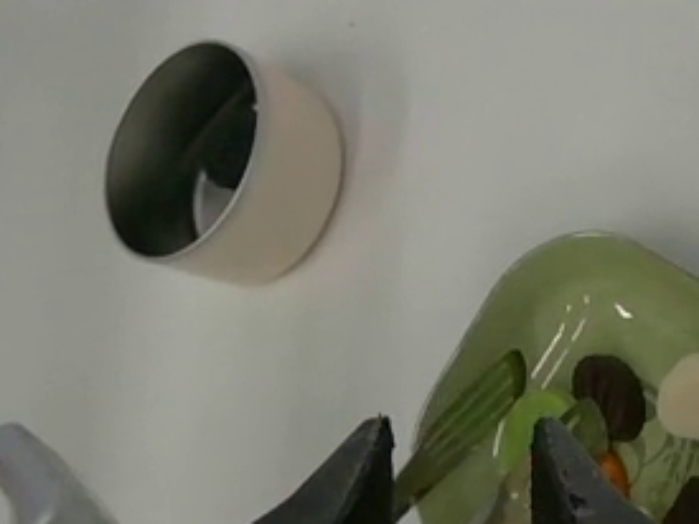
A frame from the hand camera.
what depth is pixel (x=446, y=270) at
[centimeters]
46.3 centimeters.
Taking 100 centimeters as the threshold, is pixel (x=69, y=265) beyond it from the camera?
No.
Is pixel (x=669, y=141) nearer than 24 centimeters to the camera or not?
No.
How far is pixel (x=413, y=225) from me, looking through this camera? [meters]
0.482 meters.
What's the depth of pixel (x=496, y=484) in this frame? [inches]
16.0 inches.
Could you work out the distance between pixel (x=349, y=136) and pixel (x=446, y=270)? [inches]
4.1 inches.
